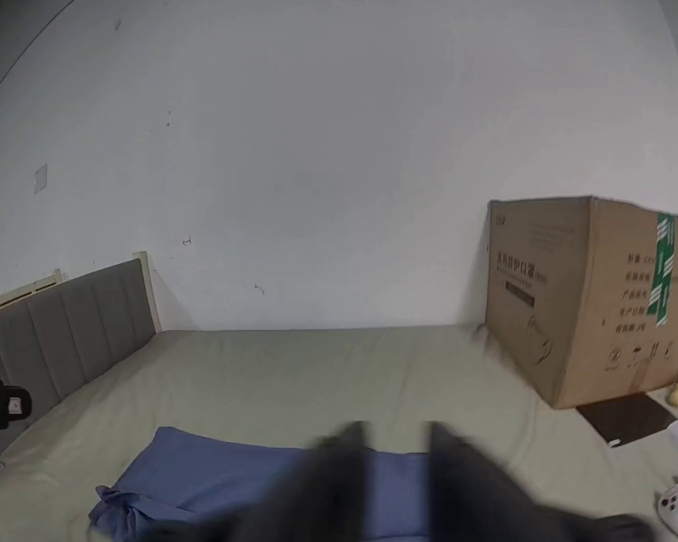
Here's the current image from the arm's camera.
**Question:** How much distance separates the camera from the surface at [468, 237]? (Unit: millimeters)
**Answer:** 1048mm

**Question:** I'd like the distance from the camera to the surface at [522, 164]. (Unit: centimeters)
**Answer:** 95.6cm

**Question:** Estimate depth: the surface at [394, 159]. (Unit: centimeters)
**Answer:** 103.1cm

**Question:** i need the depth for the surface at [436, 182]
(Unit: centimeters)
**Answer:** 102.6cm

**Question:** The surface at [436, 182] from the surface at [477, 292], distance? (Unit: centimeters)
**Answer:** 46.9cm

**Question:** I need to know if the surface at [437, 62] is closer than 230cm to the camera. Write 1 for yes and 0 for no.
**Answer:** 1

